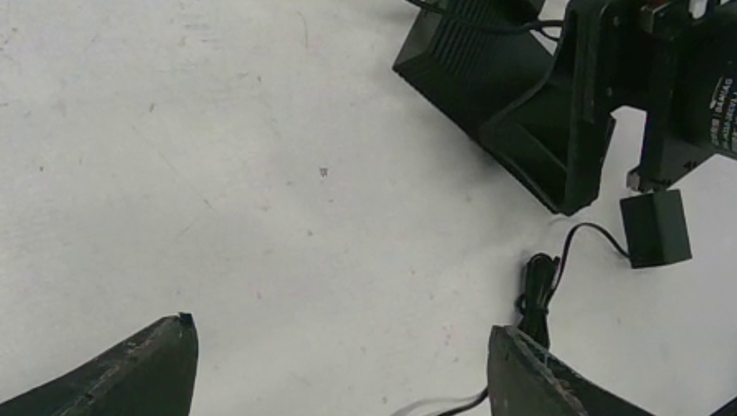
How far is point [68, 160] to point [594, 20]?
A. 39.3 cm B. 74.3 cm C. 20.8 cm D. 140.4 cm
C.
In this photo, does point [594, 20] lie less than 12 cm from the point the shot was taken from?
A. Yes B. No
B.
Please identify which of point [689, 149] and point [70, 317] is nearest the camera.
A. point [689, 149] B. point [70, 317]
B.
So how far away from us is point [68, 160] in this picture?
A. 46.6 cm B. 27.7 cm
B.
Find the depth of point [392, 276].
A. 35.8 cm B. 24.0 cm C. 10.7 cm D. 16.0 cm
A.
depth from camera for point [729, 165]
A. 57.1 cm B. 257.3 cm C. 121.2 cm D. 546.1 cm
A.
